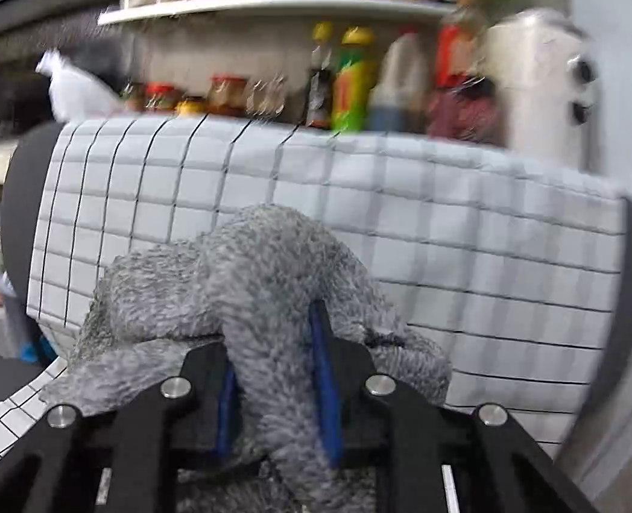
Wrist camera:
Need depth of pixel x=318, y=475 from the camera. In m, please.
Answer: 0.085 m.
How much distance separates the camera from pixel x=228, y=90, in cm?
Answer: I'd estimate 70.5 cm.
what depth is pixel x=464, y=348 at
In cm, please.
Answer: 31.7 cm.
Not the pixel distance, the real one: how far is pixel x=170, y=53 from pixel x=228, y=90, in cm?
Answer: Best guess: 21.6 cm.
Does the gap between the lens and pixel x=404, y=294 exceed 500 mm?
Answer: no
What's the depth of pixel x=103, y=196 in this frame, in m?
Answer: The camera is 0.371 m from pixel x=103, y=196.
